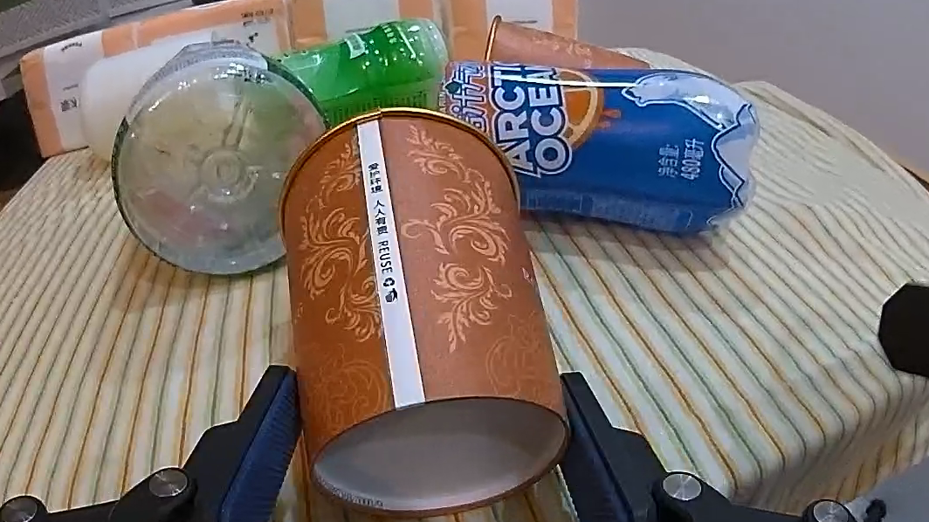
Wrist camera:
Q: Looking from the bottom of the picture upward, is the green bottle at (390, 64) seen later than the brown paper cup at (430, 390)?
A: yes
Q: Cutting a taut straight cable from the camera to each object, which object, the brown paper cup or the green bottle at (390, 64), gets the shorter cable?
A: the brown paper cup
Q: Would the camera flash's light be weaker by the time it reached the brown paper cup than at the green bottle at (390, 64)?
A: no
